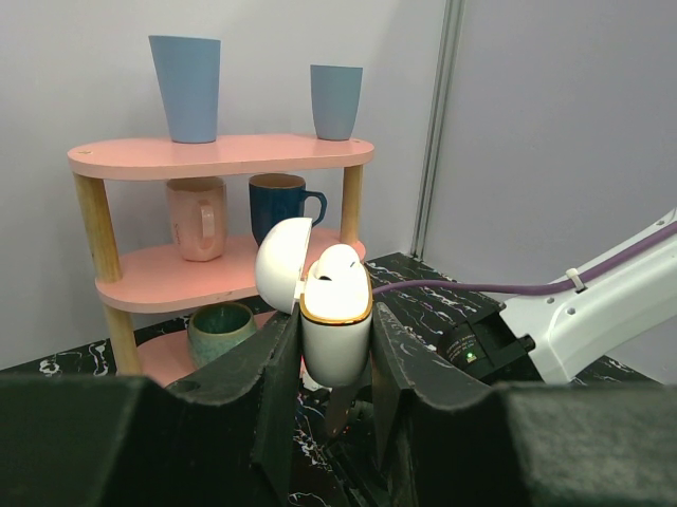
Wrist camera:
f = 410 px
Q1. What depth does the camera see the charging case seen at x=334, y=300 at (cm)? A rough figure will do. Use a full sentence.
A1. Along the camera's viewing axis, the charging case seen at x=334, y=300 is 12 centimetres out.

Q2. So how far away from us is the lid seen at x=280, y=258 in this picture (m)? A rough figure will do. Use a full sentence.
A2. Along the camera's viewing axis, the lid seen at x=280, y=258 is 0.12 metres out.

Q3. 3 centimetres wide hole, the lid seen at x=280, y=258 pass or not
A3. Yes.

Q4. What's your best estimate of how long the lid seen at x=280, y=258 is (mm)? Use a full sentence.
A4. Measured along its longest side, the lid seen at x=280, y=258 is about 29 millimetres.

